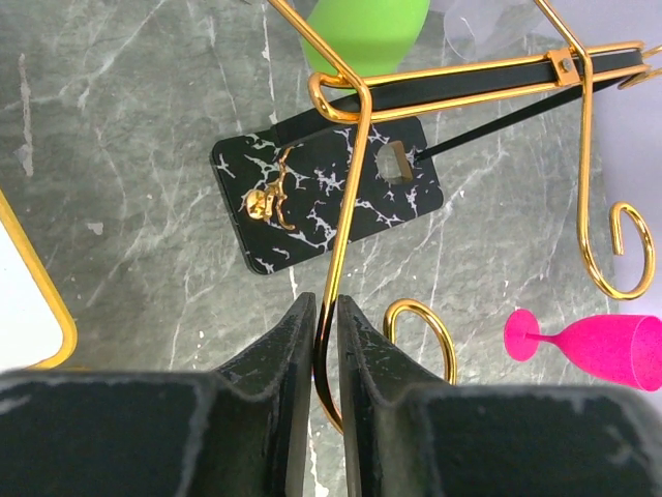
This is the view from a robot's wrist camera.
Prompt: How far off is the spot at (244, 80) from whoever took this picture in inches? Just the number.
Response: 16.8

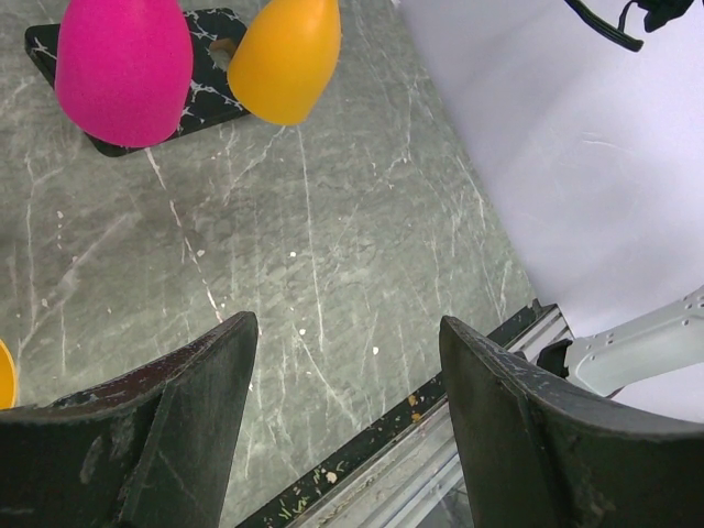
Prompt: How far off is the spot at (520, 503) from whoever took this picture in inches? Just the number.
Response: 3.4

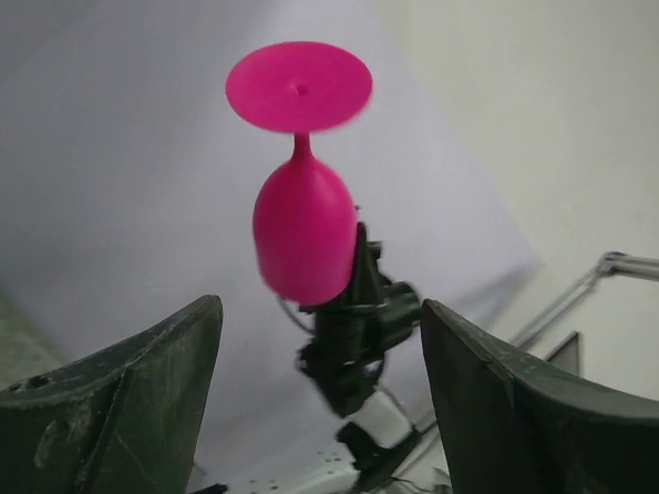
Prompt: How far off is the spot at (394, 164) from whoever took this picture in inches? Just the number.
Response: 35.7

